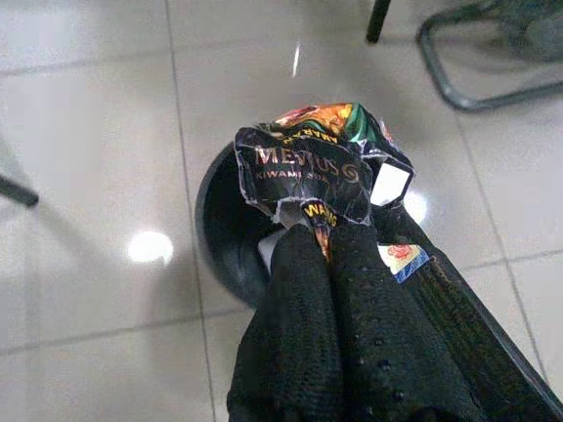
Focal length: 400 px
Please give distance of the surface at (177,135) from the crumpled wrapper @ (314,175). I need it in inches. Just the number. 29.1
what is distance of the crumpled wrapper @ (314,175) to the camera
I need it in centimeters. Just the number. 10.8
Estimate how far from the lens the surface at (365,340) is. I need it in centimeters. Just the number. 5.8
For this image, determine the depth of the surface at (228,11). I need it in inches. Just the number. 35.1
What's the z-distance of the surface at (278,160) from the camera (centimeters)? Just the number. 10.9
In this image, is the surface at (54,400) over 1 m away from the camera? No
